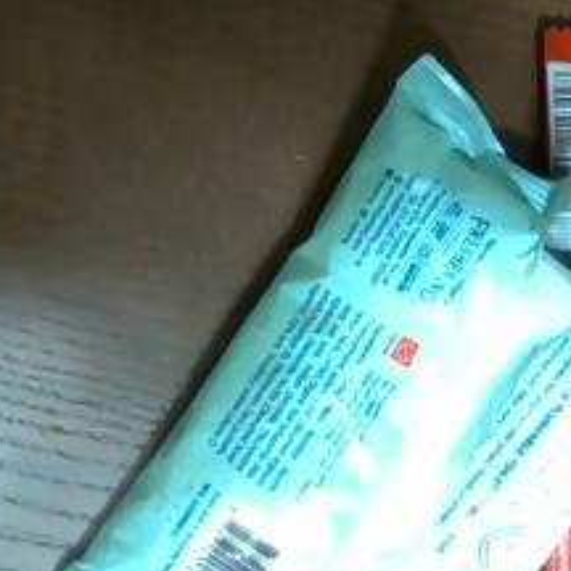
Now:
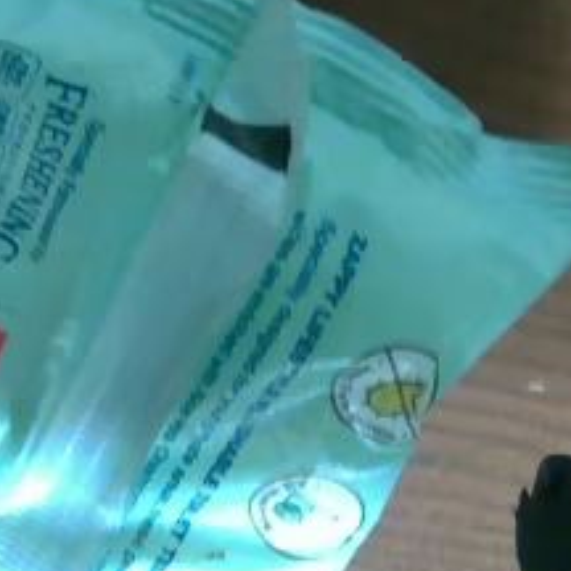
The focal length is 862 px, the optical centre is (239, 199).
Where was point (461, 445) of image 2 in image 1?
hidden
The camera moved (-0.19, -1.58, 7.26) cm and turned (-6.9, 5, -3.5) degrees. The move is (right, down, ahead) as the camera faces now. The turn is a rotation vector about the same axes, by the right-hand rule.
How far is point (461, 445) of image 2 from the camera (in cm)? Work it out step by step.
Match in image 1: hidden, so can't triangulate
Estimated depth ~ 12.6 cm
